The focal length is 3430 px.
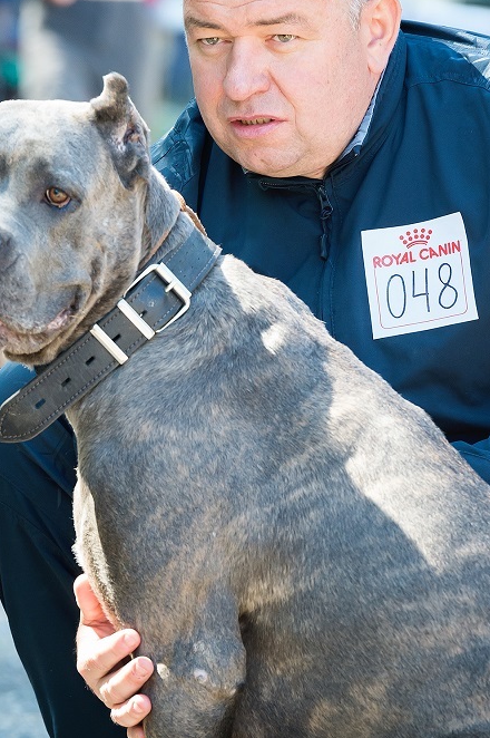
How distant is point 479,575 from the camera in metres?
5.70

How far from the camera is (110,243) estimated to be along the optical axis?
597 centimetres

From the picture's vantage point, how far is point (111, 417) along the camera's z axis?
5911 millimetres

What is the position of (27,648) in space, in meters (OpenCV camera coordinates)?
(-0.45, 0.57, 7.02)

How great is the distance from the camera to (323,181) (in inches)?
273

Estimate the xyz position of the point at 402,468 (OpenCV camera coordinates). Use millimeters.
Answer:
(269, 170, 5870)

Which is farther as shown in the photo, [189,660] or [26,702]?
[26,702]

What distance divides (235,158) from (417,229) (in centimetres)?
40

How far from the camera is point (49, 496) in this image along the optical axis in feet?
22.4

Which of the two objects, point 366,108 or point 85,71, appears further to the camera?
point 85,71

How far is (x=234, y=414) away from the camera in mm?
5883

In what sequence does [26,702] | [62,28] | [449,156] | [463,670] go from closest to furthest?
1. [463,670]
2. [449,156]
3. [26,702]
4. [62,28]

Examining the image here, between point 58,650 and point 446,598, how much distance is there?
1.48 m

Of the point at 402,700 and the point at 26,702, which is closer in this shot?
the point at 402,700

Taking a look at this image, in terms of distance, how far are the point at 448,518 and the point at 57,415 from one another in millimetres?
743

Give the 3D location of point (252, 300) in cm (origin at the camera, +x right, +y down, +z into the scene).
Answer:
(1, -12, 612)

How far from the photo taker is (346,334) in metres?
6.85

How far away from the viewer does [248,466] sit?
5.82m

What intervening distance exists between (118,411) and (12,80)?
2567 centimetres

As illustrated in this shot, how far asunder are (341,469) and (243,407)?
204 mm

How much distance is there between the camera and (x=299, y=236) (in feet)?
23.1

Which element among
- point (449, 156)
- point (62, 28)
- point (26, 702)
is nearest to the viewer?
point (449, 156)

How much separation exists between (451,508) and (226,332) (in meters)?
0.53
